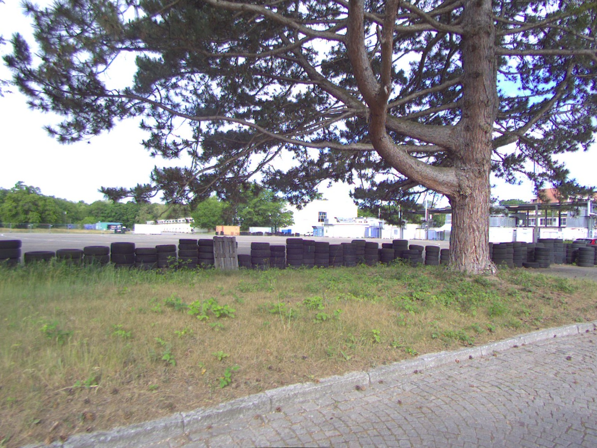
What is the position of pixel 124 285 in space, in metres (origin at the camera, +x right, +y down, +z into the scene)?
(-3.22, 1.08, 6.75)

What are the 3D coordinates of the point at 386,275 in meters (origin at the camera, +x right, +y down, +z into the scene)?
(2.25, 1.27, 9.44)

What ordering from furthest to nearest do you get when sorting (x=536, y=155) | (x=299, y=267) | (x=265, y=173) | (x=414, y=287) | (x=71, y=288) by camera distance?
(x=536, y=155)
(x=265, y=173)
(x=299, y=267)
(x=414, y=287)
(x=71, y=288)

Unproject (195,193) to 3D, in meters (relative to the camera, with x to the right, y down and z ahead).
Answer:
(-2.69, -0.76, 9.56)

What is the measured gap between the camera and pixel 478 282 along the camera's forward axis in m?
8.45

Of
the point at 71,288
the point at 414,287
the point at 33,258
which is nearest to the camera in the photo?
the point at 71,288

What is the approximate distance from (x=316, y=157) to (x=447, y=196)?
180 inches

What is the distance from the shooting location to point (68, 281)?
7515 millimetres

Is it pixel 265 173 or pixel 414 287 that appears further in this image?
pixel 265 173

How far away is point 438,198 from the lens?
12949 millimetres

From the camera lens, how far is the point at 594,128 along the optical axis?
49.3ft

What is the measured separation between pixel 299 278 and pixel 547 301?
199 inches

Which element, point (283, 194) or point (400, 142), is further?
point (283, 194)

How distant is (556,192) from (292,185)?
365 inches

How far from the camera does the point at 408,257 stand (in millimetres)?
13883

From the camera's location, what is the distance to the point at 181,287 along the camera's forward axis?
692cm

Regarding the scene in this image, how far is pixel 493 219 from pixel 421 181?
221ft

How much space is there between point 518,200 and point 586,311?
70.3 metres

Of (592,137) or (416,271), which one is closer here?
(416,271)

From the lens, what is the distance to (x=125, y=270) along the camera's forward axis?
29.3 feet

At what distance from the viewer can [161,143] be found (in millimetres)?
9309

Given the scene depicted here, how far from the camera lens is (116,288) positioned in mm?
6559

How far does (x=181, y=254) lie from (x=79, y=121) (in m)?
4.94
